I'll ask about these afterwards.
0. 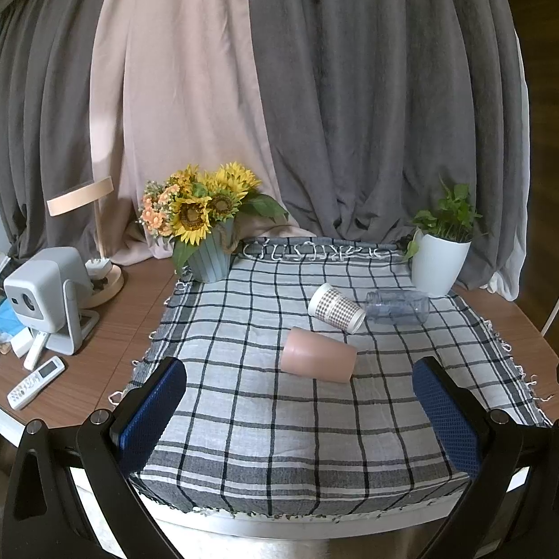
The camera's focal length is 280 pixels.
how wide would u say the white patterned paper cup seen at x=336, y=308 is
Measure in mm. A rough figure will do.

About 60 mm

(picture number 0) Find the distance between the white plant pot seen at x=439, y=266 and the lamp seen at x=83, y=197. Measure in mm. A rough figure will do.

About 799 mm

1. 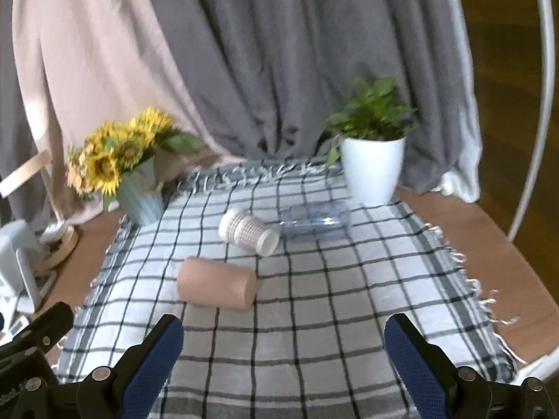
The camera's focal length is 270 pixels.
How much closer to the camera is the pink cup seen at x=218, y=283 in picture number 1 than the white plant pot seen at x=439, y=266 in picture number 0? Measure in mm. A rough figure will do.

196 mm

